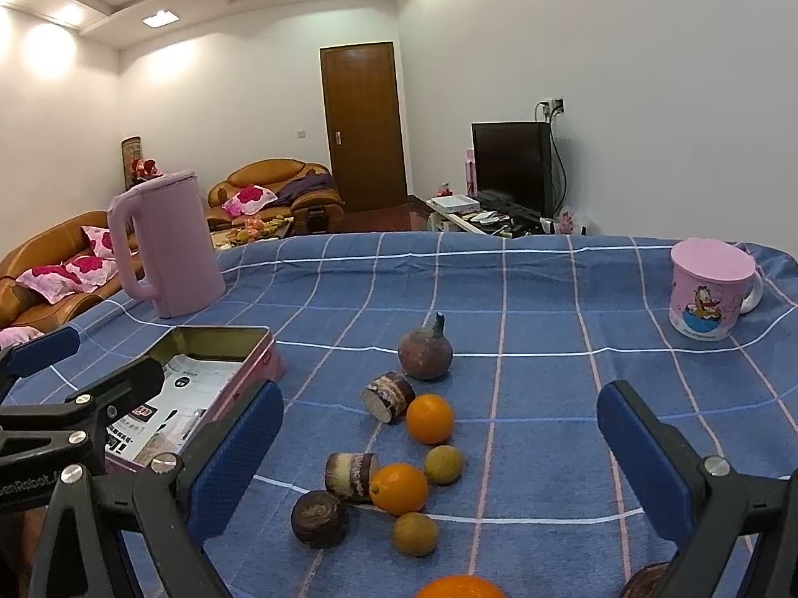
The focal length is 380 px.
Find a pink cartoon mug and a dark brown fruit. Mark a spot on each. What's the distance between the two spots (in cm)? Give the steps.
Pink cartoon mug: at (711, 272), depth ≈ 31.2 cm
Dark brown fruit: at (425, 353), depth ≈ 32.3 cm
Difference across the image ≈ 29.5 cm
Depth difference = 32.3 − 31.2 = 1.1 cm
Distance = √(difference across the image² + depth difference²) = √(29.5² + 1.1²) = 29.5 cm
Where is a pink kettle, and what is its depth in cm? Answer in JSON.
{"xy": [184, 280], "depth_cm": 49.8}
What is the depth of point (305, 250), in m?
0.57
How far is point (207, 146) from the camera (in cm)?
365.8
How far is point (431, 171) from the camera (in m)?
3.79
